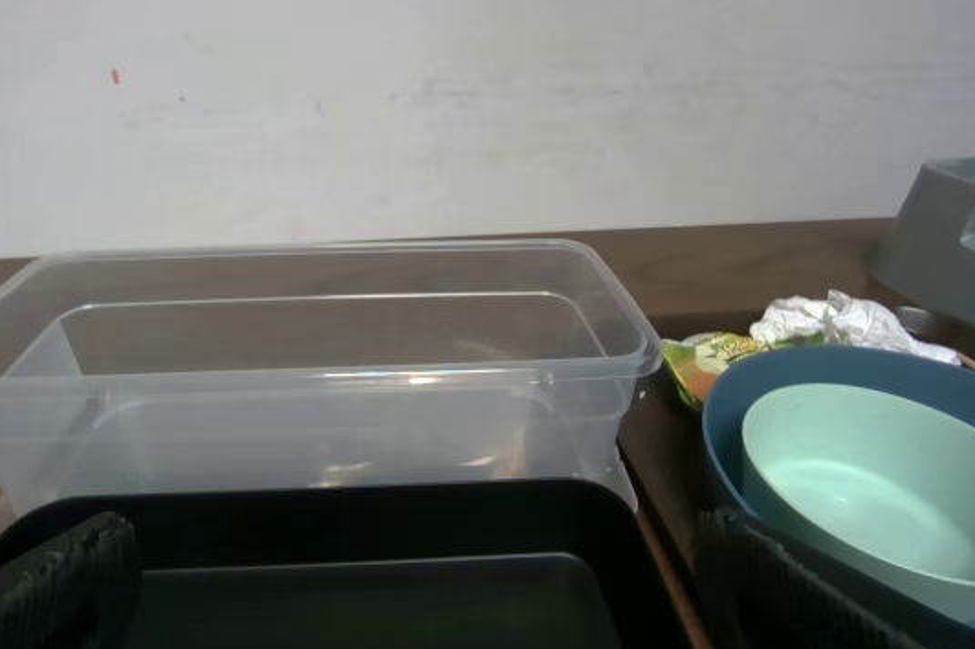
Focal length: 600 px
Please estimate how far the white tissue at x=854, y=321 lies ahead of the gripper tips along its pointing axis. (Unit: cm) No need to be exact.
28
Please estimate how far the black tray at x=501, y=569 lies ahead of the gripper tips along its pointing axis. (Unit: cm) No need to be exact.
13
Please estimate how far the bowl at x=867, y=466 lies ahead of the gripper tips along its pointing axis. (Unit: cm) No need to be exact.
17
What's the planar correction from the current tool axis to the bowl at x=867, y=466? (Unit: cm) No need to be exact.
right by 23, down by 12
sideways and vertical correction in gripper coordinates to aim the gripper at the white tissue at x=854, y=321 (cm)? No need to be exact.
right by 29, down by 9
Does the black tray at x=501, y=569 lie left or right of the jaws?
right
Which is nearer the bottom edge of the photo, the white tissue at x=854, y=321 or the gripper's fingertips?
the gripper's fingertips
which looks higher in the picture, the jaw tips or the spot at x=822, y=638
the jaw tips
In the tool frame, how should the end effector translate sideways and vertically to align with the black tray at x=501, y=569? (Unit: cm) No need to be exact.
right by 4, down by 15
